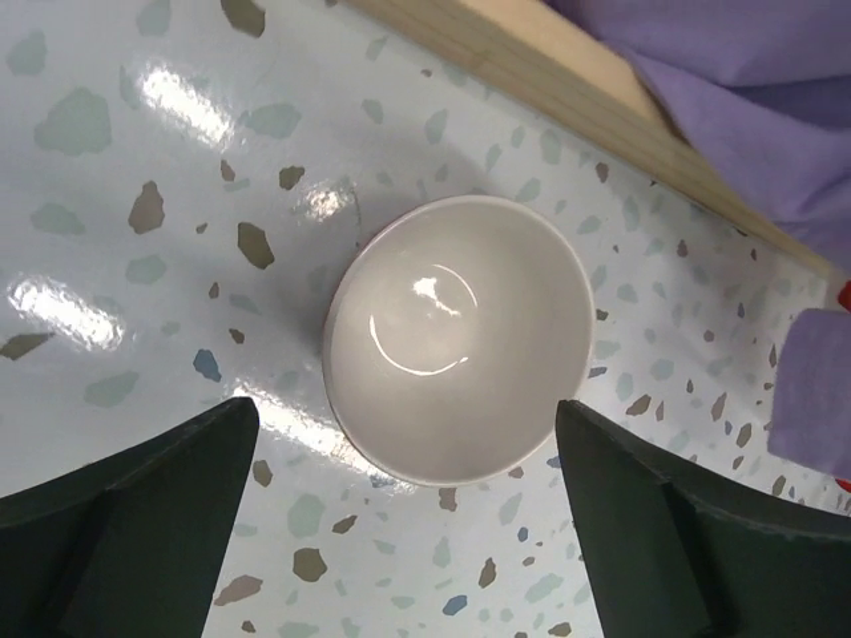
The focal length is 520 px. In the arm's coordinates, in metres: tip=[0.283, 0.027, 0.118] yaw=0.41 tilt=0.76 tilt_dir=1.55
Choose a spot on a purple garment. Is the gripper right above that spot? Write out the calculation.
Purple garment: pixel (811, 425)
Where the gripper would land: (345, 354)
Gap right in the image ≈ 0.161 m
Gap up in the image ≈ -0.022 m
Image right, in the arm's axes = (cos(yaw), sin(yaw)) = (cos(0.41), sin(0.41)) = (0.917, 0.399)
Image up, in the arm's axes = (-sin(yaw), cos(yaw)) = (-0.399, 0.917)
Move = gap right × image right + gap up × image up = 0.161 × (0.917, 0.399) + (-0.022) × (-0.399, 0.917) = (0.156, 0.044) m
Goal = tip + move = (0.283, 0.027) + (0.156, 0.044) = (0.439, 0.071) m
Distance to move = √(0.156² + 0.044²) = 0.162 m
Lined up (within 0.02 m)? 0.162 ≥ 0.02, so no
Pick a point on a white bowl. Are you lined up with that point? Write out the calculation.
White bowl: pixel (459, 328)
Where the gripper would land: (345, 354)
Gap right in the image ≈ 0.065 m
Gap up in the image ≈ 0.002 m
Image right, in the arm's axes = (cos(yaw), sin(yaw)) = (cos(0.41), sin(0.41)) = (0.917, 0.399)
Image up, in the arm's axes = (-sin(yaw), cos(yaw)) = (-0.399, 0.917)
Move = gap right × image right + gap up × image up = 0.065 × (0.917, 0.399) + 0.002 × (-0.399, 0.917) = (0.059, 0.028) m
Goal = tip + move = (0.283, 0.027) + (0.059, 0.028) = (0.342, 0.055) m
Distance to move = √(0.059² + 0.028²) = 0.065 m
Lined up (within 0.02 m)? 0.065 ≥ 0.02, so no
